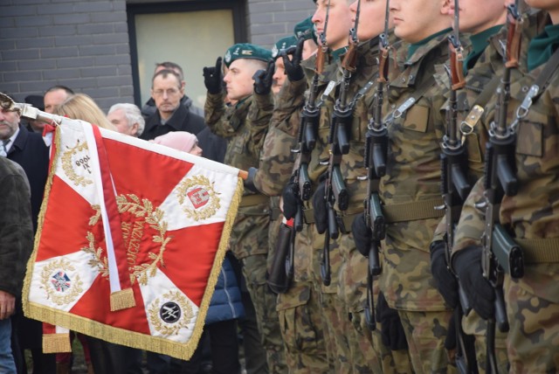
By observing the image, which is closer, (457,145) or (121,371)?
(457,145)

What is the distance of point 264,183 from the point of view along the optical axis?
8.57 m

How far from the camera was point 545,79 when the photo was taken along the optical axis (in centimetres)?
405

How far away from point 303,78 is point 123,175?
1.20 metres

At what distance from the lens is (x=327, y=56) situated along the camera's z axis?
297 inches

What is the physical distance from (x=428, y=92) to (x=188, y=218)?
10.5 ft

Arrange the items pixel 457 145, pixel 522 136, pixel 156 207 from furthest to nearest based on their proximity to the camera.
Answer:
pixel 156 207 > pixel 457 145 > pixel 522 136

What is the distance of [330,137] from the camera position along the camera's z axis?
6847 millimetres

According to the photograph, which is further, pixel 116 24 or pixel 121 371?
pixel 116 24

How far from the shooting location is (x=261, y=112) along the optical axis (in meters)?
9.49

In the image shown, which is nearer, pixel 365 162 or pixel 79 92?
pixel 365 162

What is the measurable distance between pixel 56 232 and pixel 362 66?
2.50 m

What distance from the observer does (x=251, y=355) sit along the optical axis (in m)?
10.6

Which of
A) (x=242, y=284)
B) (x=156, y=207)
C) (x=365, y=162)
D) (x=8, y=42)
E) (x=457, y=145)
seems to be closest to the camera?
(x=457, y=145)

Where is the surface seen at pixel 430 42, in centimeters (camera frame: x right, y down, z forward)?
(54, -51, 592)

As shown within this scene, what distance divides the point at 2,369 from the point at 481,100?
470cm

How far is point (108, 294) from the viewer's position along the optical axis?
28.4 feet

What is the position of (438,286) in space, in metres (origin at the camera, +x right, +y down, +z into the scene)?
(0.48, 0.30, 4.99)

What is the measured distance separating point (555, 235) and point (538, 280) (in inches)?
4.9

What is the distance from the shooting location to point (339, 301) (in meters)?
7.12

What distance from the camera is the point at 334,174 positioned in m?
6.76

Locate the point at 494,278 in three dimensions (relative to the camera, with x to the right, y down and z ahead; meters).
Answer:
(0.56, 0.24, 4.36)

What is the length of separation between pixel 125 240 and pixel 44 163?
1618 millimetres
